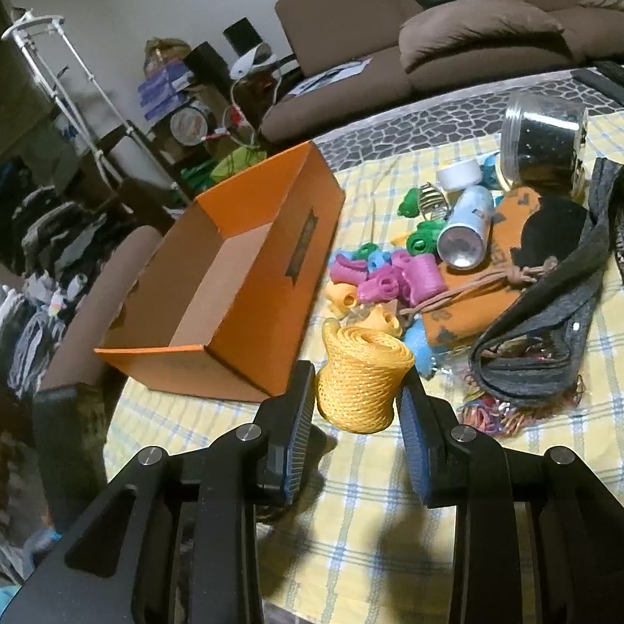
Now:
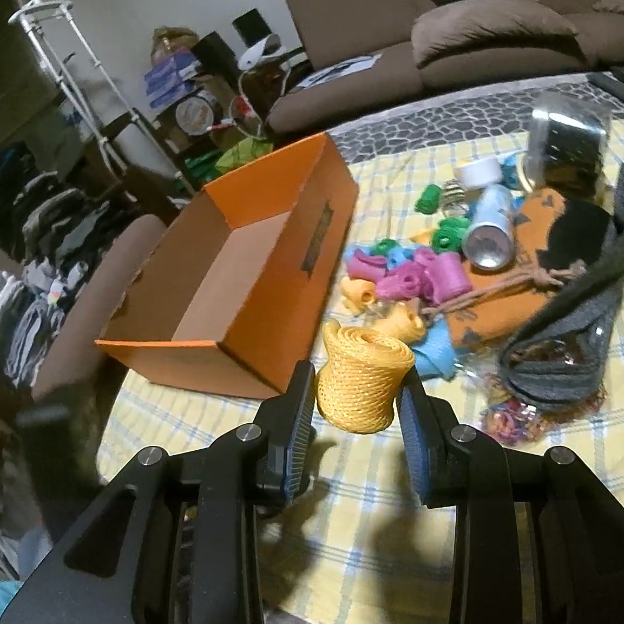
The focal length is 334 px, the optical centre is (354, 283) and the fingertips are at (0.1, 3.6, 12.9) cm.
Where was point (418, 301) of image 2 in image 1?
[397, 302]
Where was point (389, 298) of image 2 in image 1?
[369, 300]
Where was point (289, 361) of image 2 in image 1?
[277, 365]
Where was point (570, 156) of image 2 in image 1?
[545, 153]
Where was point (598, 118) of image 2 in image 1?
[575, 114]
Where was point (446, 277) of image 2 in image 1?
[421, 279]
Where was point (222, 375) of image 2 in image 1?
[216, 379]
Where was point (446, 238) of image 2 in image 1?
[420, 241]
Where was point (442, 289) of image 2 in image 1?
[417, 290]
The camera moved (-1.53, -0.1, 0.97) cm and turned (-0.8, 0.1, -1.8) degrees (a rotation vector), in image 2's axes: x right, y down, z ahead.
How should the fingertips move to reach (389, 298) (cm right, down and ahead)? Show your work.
In image 1: (369, 300)
Lens distortion: small
With the camera's turn undone = (369, 300) rotated by (0.8, -0.1, 1.8) degrees = (368, 296)
Disparity in x = 368 − 389 = -21 px
Pixels from centre = 368 − 354 = 14 px
Depth = (focal length × move right − pixels from centre × move ahead) ÷ disparity = (334 × (-1.53) − 14 × 0.97) ÷ (-21) = (-511.02 − 13.58) ÷ (-21) = -524.6 ÷ (-21) = 25.0 cm
Right of the camera = (x − centre x) × depth ÷ focal length = (389 − 354) × 25.0 ÷ 334 = 2.6 cm
Down from the camera = (y − centre y) × depth ÷ focal length = (298 − 283) × 25.0 ÷ 334 = 1.1 cm
From the fingertips = (right, down, depth) − fingertips = (2.6, 1.1, 25.0) − (0.1, 3.6, 12.9) = (2.5, -2.5, 12.1) cm
If I closed now, would that point be between the fingertips? no
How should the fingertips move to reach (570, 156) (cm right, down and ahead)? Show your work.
In image 1: (545, 153)
Lens distortion: too large to triangulate
Depth ≈ 19.5 cm
Right of the camera ≈ 15.9 cm
Down from the camera ≈ -9.4 cm
From the fingertips = (right, down, depth) − fingertips = (15.9, -9.4, 19.5) − (0.1, 3.6, 12.9) = (15.8, -13.0, 6.6) cm
If I closed now, would that point be between the fingertips? no
